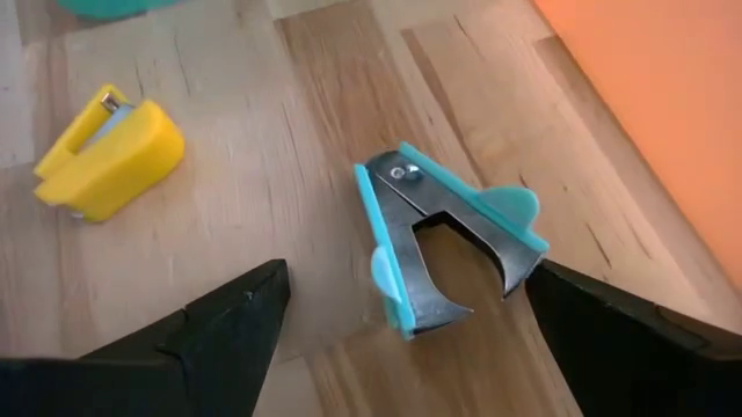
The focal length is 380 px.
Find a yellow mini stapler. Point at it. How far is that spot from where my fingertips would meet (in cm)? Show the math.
Where the fingertips would meet: at (413, 273), depth ≈ 10.9 cm
Yellow mini stapler: at (110, 151), depth ≈ 10.0 cm
Forward = object depth − fingertip depth = 10.0 − 10.9 = -0.9 cm
Right of the fingertips ≈ -8.2 cm
Down from the fingertips ≈ -3.4 cm
Straight-line distance = √(forward² + right² + down²) = √((-0.9)² + (-8.2)² + (-3.4)²) = 8.9 cm
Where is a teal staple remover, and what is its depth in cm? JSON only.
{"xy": [404, 222], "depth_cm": 9.9}
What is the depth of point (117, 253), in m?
0.103
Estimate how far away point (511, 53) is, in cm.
13.4
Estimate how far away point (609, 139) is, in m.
0.127
